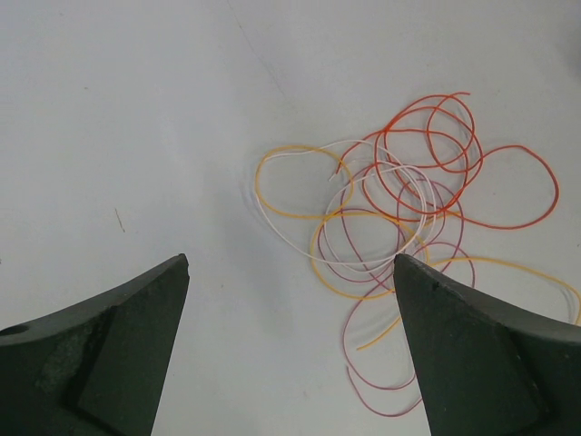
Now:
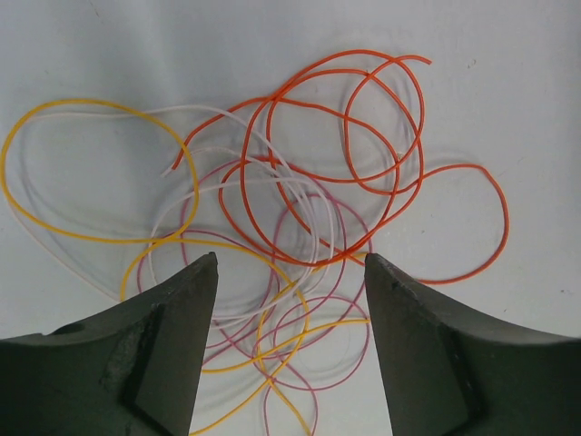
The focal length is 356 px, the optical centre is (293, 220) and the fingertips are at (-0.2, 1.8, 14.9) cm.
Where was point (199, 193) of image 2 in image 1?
[352, 184]
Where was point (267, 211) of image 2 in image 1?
[390, 191]
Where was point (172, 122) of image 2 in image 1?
[334, 150]
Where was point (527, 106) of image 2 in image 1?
[541, 107]
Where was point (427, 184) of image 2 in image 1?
[486, 161]
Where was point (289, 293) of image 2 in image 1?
[409, 242]
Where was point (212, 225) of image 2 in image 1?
[359, 204]
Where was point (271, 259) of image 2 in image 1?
[397, 221]
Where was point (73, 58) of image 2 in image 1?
[282, 129]
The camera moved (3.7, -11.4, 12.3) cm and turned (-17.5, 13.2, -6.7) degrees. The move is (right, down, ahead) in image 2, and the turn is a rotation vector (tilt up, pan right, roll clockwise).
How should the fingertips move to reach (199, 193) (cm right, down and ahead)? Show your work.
Same point in image 1: (352, 184)
Lens distortion: small
With the camera's turn undone = (352, 184) rotated by (17.5, -13.2, 6.7) degrees = (281, 71)
Shift in y = 71 - 193 = -122 px
Pixels from centre = 71 - 220 = -149 px
Depth = (focal length × move down - pixels from centre × move ahead) / shift = (356 × (-11.4) - (-149) × 12.3) / (-122) = (-4058.4 - (-1832.7)) / (-122) = -2225.7 / (-122) = 18.2 cm
Right of the camera = (x - centre x) × depth / focal length = (199 - 293) × 18.2 / 356 = -4.8 cm
Down from the camera = (y - centre y) × depth / focal length = (193 - 220) × 18.2 / 356 = -1.4 cm
From the fingertips = (right, down, depth) - fingertips = (-4.8, -1.4, 18.2) - (-0.2, 1.8, 14.9) = (-4.6, -3.2, 3.3) cm
Between the fingers? no
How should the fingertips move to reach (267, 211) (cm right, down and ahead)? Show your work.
Same point in image 1: (390, 191)
Lens distortion: small
With the camera's turn undone = (390, 191) rotated by (17.5, -13.2, 6.7) degrees = (318, 86)
Shift in y = 86 - 211 = -125 px
Pixels from centre = 86 - 220 = -134 px
Depth = (focal length × move down - pixels from centre × move ahead) / shift = (356 × (-11.4) - (-134) × 12.3) / (-125) = (-4058.4 - (-1648.2)) / (-125) = -2410.2 / (-125) = 19.3 cm
Right of the camera = (x - centre x) × depth / focal length = (267 - 293) × 19.3 / 356 = -1.4 cm
Down from the camera = (y - centre y) × depth / focal length = (211 - 220) × 19.3 / 356 = -0.5 cm
From the fingertips = (right, down, depth) - fingertips = (-1.4, -0.5, 19.3) - (-0.2, 1.8, 14.9) = (-1.2, -2.3, 4.4) cm
Between the fingers? no
